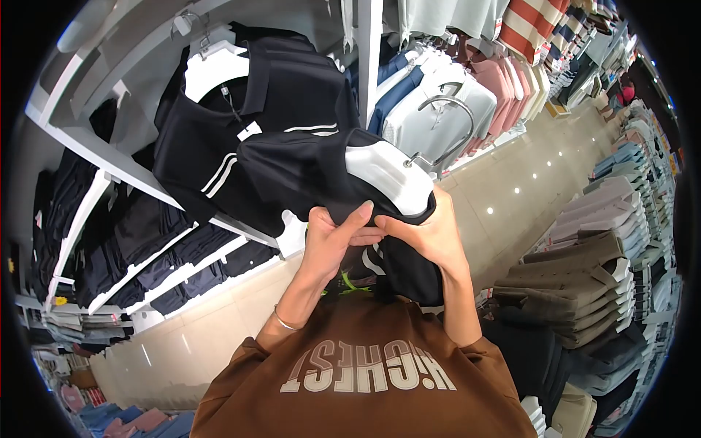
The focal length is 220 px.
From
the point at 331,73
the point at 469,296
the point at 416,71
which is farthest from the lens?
the point at 416,71

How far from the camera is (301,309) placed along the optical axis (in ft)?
0.97

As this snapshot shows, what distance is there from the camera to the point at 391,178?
24.3cm

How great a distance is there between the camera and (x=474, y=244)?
1.46 m

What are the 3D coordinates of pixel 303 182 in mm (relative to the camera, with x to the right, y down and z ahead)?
(-60, -58, 304)

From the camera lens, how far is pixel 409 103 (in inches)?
20.98

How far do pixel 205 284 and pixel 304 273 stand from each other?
4.401 feet

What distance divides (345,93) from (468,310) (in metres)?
0.44

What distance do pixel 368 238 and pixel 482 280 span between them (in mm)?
1483

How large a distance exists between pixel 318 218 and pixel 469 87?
0.63 metres

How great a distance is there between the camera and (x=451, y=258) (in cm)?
24.6

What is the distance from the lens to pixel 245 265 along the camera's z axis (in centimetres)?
130.1

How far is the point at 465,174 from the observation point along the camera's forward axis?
5.095ft

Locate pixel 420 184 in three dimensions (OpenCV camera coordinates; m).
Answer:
(0.081, -0.044, 0.235)

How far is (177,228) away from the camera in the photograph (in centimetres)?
55.2

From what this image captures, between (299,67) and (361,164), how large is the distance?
23.9 centimetres

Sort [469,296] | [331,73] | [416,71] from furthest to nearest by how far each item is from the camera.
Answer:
1. [416,71]
2. [331,73]
3. [469,296]

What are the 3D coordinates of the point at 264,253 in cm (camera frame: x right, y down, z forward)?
(-49.8, 17.4, 129.0)

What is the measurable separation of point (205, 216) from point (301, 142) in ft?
1.43

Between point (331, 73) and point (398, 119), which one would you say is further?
point (398, 119)

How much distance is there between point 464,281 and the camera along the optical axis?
25.4 cm
